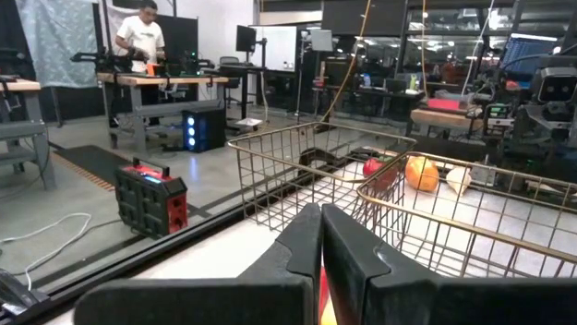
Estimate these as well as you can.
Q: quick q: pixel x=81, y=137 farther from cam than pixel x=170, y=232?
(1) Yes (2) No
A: (1) Yes
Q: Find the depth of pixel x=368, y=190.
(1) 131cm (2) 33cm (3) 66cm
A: (2) 33cm
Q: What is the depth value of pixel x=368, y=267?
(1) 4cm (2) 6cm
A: (2) 6cm
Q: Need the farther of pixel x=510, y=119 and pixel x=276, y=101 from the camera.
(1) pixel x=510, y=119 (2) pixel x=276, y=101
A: (2) pixel x=276, y=101
